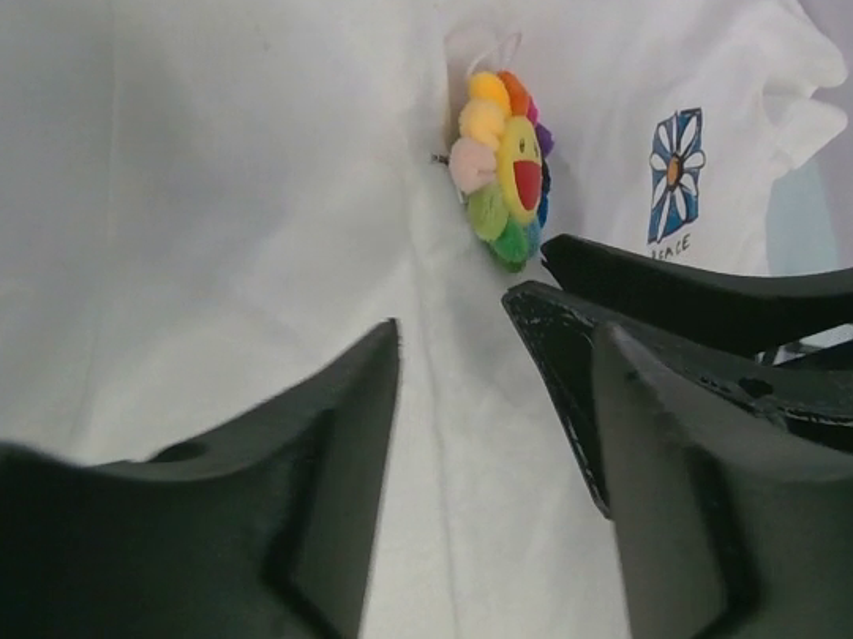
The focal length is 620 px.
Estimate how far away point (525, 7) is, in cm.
23.8
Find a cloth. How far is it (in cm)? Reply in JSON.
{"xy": [217, 62], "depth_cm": 15.0}
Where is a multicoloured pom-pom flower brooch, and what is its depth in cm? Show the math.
Position in the image: (498, 164)
Edges: (495, 255), (503, 71)
Apparent size = sqrt((503 - 495)^2 + (255 - 71)^2) = 184 px
Physical size ≈ 6.5 cm
Distance = focal length * physical size / apparent size = 620 * 6.5 / 184 = 21.9 cm
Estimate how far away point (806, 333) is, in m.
0.214
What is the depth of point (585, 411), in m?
0.204
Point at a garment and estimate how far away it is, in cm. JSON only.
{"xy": [673, 62], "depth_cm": 34.1}
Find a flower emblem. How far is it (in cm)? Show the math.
Position in the image: (676, 150)
Edges: (676, 230), (678, 113)
Apparent size = sqrt((678 - 676)^2 + (230 - 113)^2) = 117 px
Physical size ≈ 6.8 cm
Distance = focal length * physical size / apparent size = 620 * 6.8 / 117 = 36.0 cm
